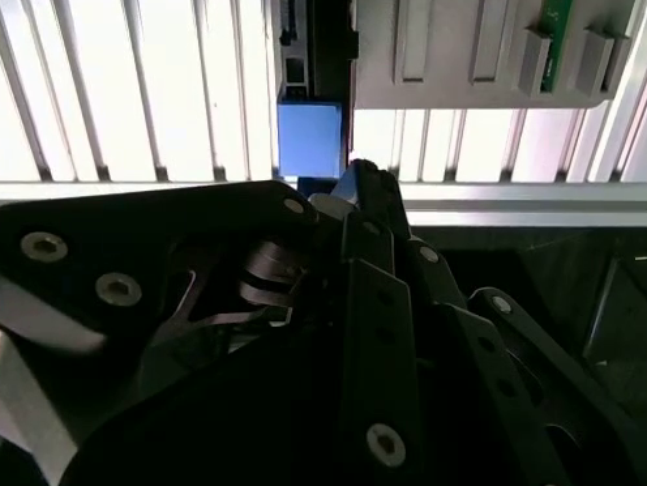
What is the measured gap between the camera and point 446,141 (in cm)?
34.2

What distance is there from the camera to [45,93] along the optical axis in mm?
322

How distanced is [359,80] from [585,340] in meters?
1.324

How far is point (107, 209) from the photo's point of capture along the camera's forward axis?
8.8 cm

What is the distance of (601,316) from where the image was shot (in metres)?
1.327

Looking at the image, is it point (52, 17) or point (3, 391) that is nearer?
point (3, 391)

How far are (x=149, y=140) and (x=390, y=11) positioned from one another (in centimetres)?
17.4

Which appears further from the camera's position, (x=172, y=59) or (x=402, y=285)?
(x=172, y=59)

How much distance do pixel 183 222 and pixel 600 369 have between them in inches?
63.58

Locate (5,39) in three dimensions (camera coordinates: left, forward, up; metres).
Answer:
(0.188, 0.303, 0.120)

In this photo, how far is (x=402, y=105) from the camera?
12.56 inches

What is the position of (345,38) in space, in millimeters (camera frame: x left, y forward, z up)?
(-7, 155, 62)

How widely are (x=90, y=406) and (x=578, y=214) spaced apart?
375mm

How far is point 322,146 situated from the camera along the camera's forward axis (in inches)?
6.80

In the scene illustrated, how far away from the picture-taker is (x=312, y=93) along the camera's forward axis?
165 millimetres

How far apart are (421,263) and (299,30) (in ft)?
0.277

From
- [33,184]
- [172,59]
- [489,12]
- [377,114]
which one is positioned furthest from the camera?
[33,184]

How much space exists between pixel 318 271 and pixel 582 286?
5.048 feet

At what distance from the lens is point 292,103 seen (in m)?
0.164

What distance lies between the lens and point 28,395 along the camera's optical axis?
7.3cm

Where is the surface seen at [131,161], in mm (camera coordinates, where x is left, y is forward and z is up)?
(130, 350, 55)

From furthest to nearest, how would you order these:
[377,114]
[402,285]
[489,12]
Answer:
[377,114]
[489,12]
[402,285]

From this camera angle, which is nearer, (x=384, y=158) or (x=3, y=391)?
(x=3, y=391)
